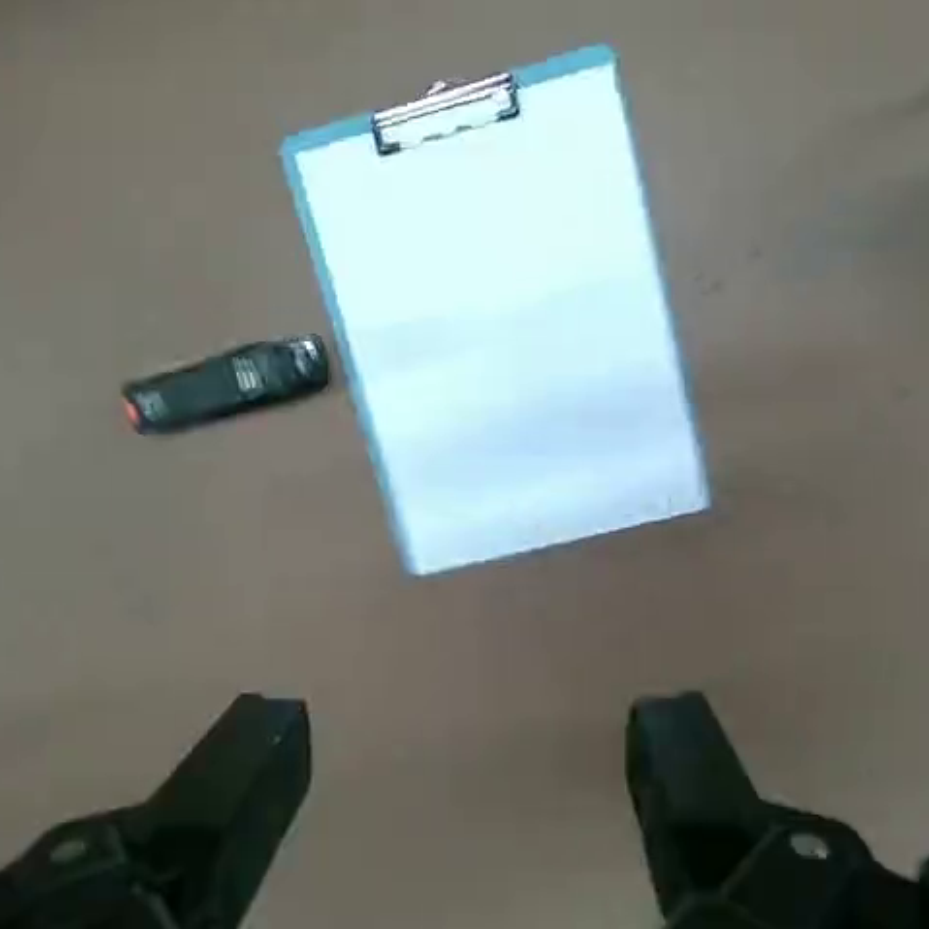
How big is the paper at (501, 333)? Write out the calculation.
Actual size ~ 31.1 cm
Edges: (443, 85), (551, 546)
Size in pixels = sqrt((551 - 443)**2 + (546 - 85)**2) = 473 px
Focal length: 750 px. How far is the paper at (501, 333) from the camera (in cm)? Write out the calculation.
Depth = focal length * actual size / size in pixels = 750 * 31.1 / 473 = 49.3 cm
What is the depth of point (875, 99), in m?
0.466
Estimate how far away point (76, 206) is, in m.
0.499
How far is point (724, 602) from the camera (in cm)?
53.8
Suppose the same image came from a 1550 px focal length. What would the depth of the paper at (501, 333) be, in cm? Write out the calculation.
Depth = focal length * actual size / size in pixels = 1550 * 31.1 / 473 = 101.9 cm
